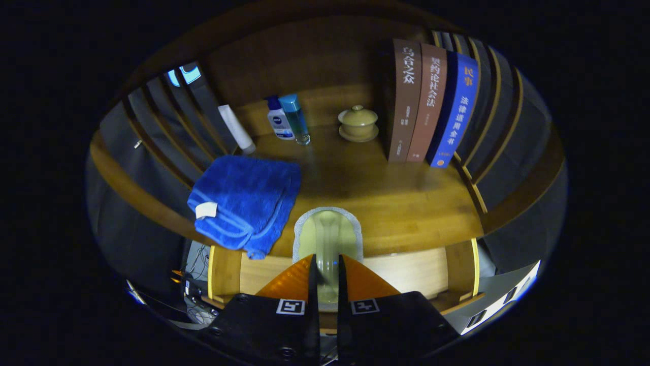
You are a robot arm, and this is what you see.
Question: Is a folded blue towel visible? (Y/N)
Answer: Y

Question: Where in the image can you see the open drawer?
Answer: (406, 272)

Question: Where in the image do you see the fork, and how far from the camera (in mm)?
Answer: Fork not found

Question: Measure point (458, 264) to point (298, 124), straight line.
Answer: About 480 mm

